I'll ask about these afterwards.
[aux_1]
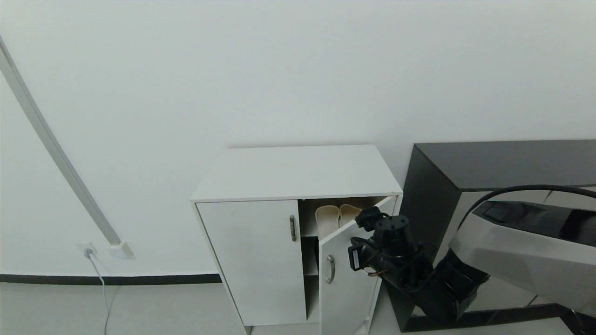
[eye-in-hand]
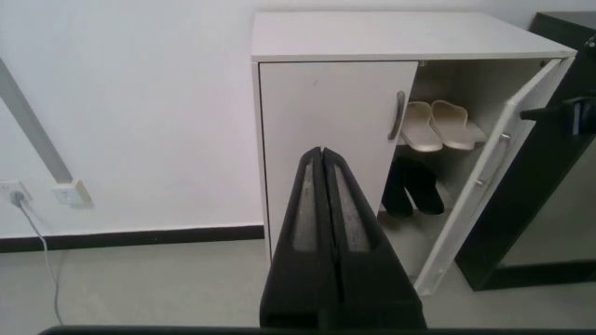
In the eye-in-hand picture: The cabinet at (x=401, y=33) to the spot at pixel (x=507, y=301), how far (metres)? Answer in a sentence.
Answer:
The spot at pixel (x=507, y=301) lies at a distance from the cabinet at (x=401, y=33) of about 0.898m.
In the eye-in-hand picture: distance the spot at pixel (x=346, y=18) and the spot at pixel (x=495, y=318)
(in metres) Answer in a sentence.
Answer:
From the spot at pixel (x=346, y=18) to the spot at pixel (x=495, y=318) it is 0.931m.
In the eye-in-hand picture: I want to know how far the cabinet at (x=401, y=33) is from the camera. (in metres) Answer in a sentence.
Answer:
The z-distance from the camera to the cabinet at (x=401, y=33) is 0.499m.
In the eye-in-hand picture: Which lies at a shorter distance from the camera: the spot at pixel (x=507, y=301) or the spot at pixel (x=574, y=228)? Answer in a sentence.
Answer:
Of the spot at pixel (x=507, y=301) and the spot at pixel (x=574, y=228), the lower depth value goes to the spot at pixel (x=574, y=228).
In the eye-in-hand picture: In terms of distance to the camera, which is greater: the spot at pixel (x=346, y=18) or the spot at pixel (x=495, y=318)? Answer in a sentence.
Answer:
Seen from the camera, of the spot at pixel (x=346, y=18) and the spot at pixel (x=495, y=318) the further one is the spot at pixel (x=495, y=318).
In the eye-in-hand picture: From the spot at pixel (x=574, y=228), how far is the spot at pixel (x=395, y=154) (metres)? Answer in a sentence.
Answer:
In the real scene, the spot at pixel (x=574, y=228) and the spot at pixel (x=395, y=154) are separated by 0.491m, point to point.
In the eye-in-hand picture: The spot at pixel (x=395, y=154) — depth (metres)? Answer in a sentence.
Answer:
The range from the camera to the spot at pixel (x=395, y=154) is 0.855m.
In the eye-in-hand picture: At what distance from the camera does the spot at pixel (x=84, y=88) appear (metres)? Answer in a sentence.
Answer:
The spot at pixel (x=84, y=88) appears at a camera distance of 0.675m.
